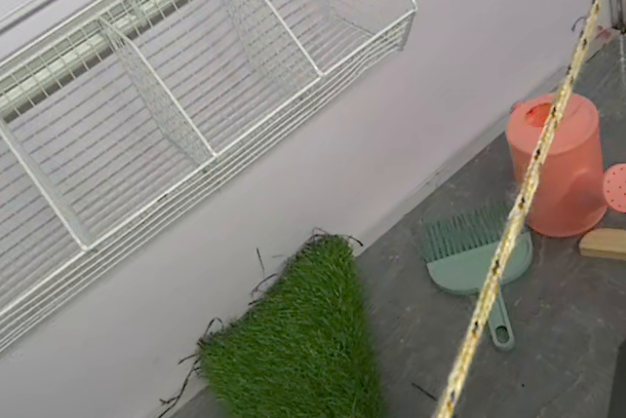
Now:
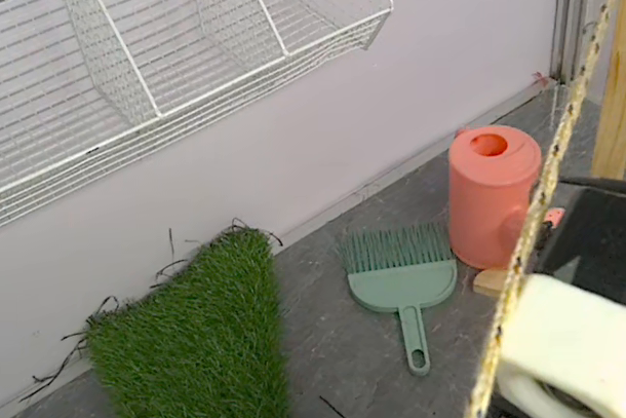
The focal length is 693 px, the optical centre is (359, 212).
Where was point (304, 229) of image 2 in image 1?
[382, 227]
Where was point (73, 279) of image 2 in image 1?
[179, 308]
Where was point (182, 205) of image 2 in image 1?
[262, 226]
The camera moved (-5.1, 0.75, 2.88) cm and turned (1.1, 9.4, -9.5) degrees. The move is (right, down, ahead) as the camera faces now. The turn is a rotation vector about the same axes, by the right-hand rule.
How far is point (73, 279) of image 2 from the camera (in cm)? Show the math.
In image 1: (179, 308)
Lens distortion: small, but non-square pixels can throw off triangulation
Depth ≈ 69.5 cm
